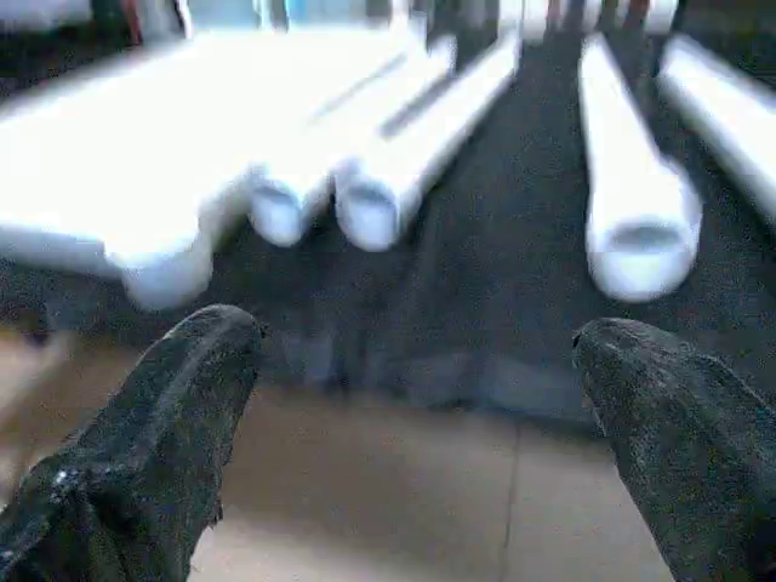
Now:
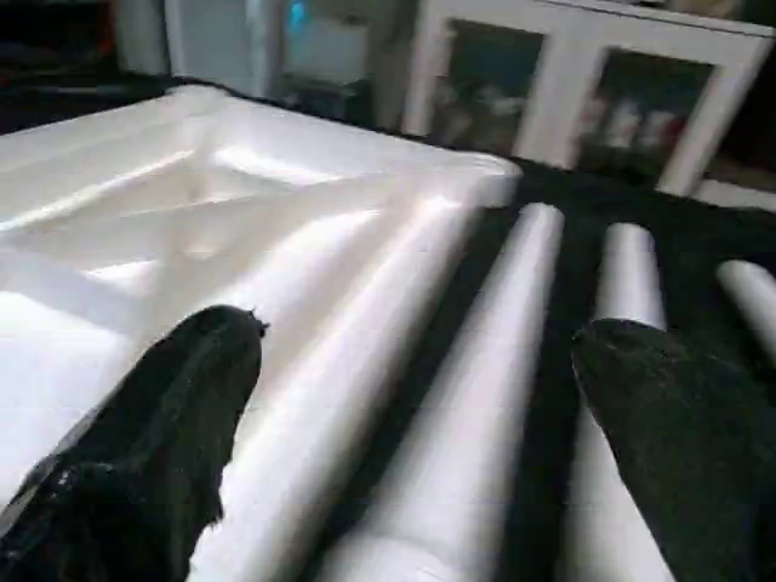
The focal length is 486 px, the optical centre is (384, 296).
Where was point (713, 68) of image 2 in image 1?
out of view
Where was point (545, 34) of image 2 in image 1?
out of view
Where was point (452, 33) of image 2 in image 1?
out of view
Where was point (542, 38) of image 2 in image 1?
out of view
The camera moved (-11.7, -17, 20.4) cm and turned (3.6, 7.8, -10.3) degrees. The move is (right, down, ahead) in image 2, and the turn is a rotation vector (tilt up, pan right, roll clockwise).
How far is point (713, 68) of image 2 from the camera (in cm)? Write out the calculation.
In image 1: out of view, so can't triangulate
Depth by eye ≈ 106.3 cm
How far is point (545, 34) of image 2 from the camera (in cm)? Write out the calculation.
In image 1: out of view, so can't triangulate
Depth by eye ≈ 112.6 cm
